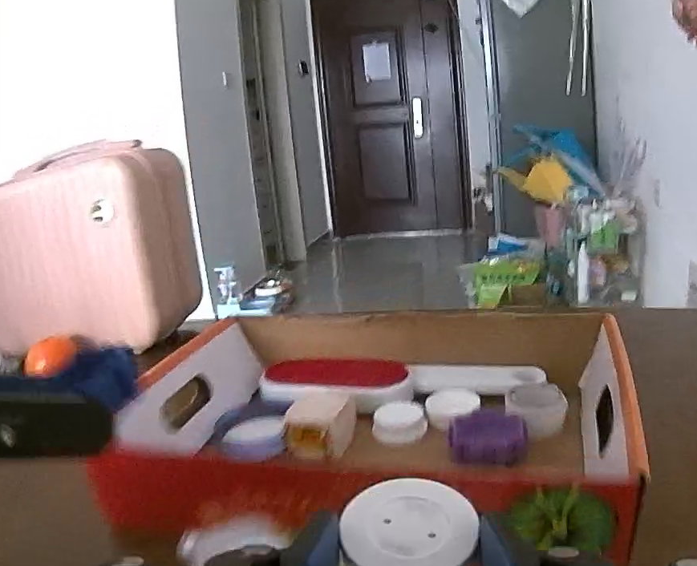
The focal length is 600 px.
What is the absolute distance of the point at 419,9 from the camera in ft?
14.687

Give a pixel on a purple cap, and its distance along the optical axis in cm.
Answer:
(486, 436), 37.3 cm

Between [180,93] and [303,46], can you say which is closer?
[180,93]

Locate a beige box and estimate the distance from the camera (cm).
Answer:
(318, 426), 39.9 cm

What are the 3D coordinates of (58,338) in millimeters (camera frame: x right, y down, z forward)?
(-335, 52, 628)

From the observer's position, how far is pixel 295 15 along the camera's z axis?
14.502ft

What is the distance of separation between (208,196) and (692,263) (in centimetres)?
240.1

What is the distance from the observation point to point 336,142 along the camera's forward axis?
16.176 ft

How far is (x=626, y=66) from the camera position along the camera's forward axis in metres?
2.076

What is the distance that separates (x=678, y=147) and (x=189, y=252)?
1.433m

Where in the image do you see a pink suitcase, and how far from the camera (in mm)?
[79,256], 640 mm

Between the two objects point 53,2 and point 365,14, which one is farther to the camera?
point 365,14

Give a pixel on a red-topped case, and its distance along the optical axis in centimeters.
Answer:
(336, 378), 47.6 centimeters

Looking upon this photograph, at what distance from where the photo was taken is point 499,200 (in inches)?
121.73

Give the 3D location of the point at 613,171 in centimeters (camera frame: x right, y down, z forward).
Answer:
(116.4, -53.8, 246.9)

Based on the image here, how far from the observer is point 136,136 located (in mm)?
2858

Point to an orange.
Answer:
[47, 357]

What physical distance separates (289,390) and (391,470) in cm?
22.1

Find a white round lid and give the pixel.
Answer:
(410, 528)

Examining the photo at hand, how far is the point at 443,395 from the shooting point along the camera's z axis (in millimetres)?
446

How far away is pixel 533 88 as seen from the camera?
113.50 inches

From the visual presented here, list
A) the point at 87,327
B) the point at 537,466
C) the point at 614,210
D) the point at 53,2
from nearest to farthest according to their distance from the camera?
1. the point at 537,466
2. the point at 87,327
3. the point at 614,210
4. the point at 53,2

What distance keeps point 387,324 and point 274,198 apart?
12.343ft
